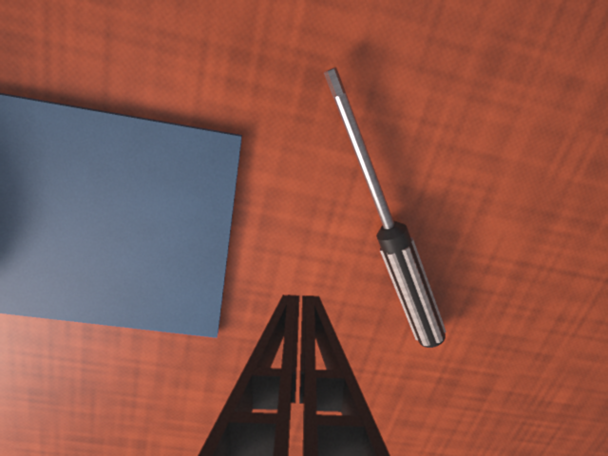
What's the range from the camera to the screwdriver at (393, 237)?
About 17.1 centimeters.

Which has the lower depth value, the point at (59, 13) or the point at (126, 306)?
The point at (59, 13).

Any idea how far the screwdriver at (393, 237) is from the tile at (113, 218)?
About 12.2 centimeters.

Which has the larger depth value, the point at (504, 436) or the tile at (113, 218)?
The point at (504, 436).

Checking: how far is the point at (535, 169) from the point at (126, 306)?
About 19.9 centimeters.

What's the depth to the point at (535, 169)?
About 17.7 centimeters.

